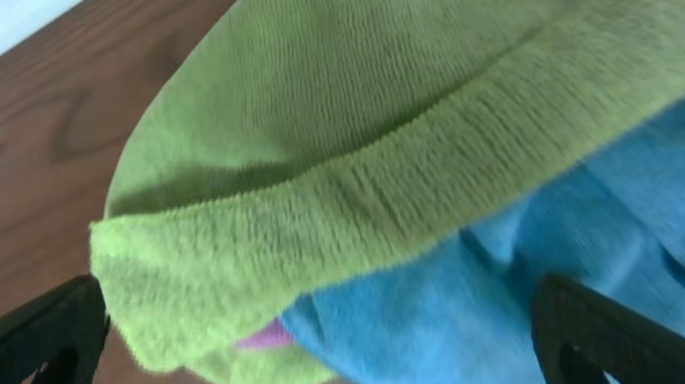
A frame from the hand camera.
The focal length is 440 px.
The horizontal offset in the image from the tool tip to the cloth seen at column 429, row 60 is 4.3 cm to the right.
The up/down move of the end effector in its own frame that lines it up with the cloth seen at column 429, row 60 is 3.4 cm up.
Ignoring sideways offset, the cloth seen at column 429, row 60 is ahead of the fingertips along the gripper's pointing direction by 8.6 cm.
